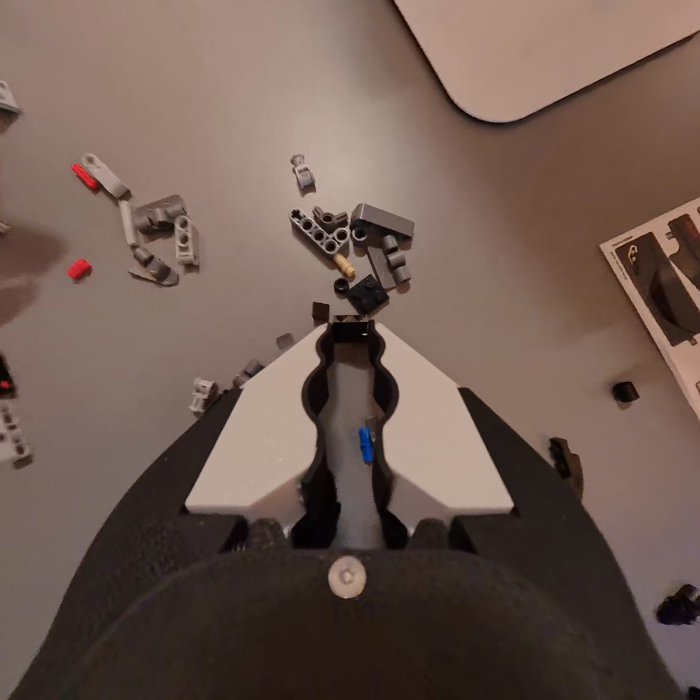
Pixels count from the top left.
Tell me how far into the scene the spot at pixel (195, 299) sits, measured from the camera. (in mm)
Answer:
163
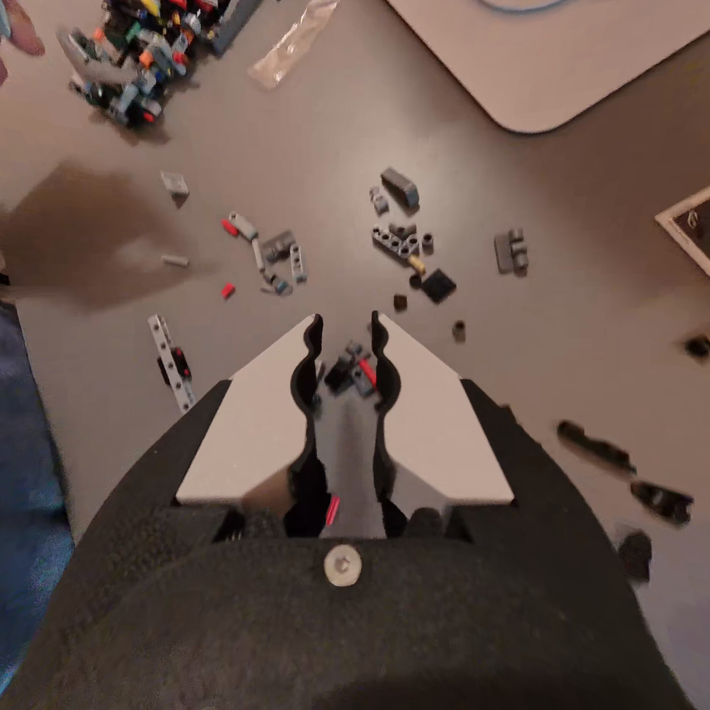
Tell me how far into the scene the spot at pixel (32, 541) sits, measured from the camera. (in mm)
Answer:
203
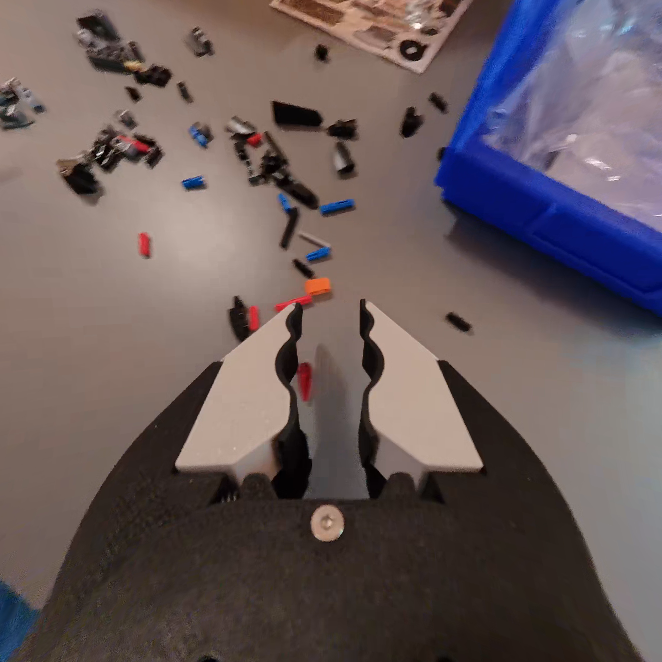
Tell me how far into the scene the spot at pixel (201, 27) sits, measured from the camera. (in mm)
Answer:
239
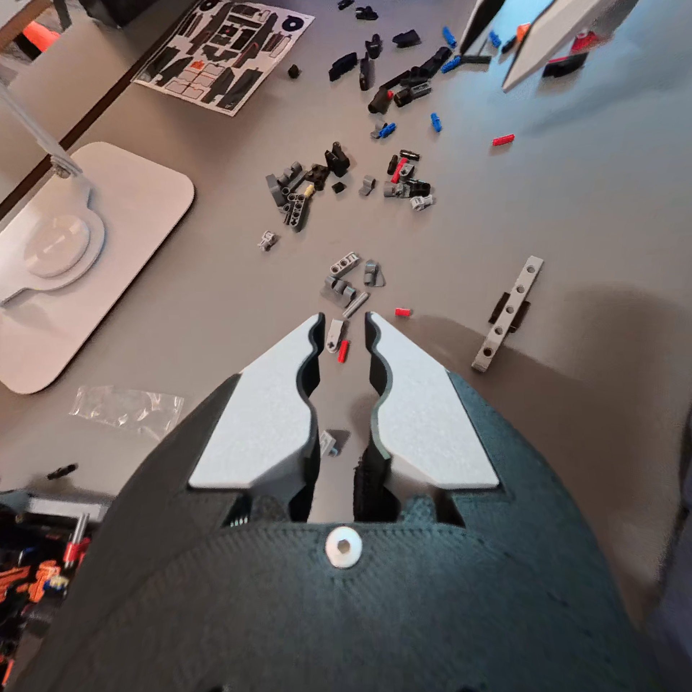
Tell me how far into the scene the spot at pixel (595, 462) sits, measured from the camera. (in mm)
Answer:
160
